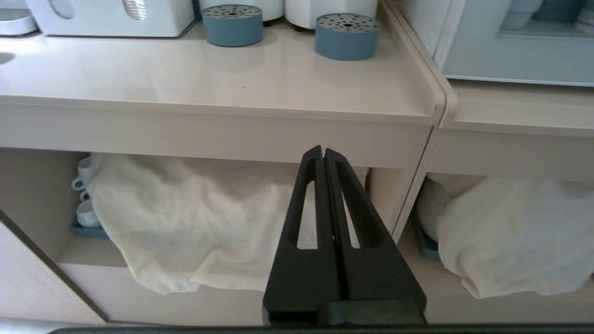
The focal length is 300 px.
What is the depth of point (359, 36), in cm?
52.5
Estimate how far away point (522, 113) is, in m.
0.429
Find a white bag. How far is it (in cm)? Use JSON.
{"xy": [192, 211], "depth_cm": 73.7}
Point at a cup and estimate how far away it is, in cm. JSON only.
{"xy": [87, 218], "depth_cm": 80.8}
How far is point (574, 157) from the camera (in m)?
0.438
